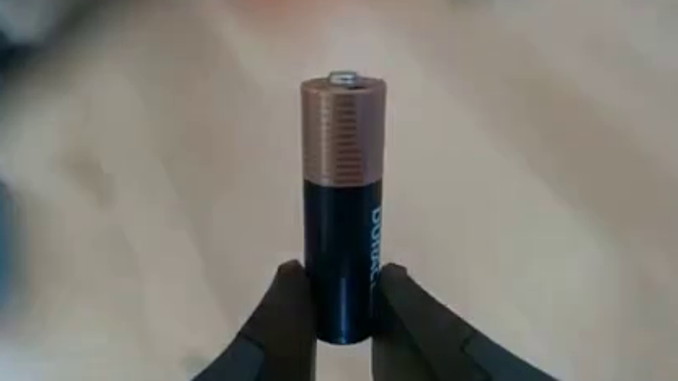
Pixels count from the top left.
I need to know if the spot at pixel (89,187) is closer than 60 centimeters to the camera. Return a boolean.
True
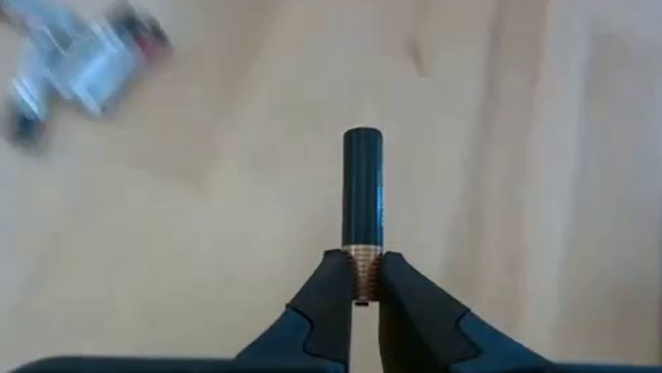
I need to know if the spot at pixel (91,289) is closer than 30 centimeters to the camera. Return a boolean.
True
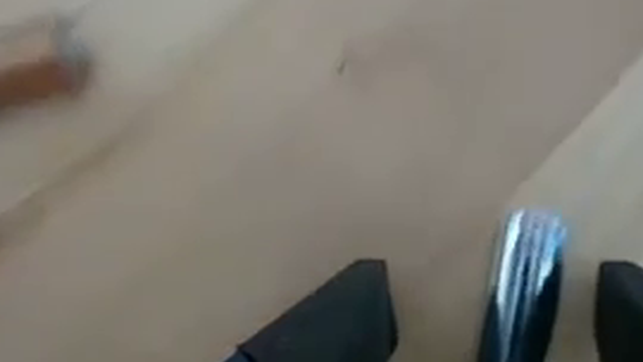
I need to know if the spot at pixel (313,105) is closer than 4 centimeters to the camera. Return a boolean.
False
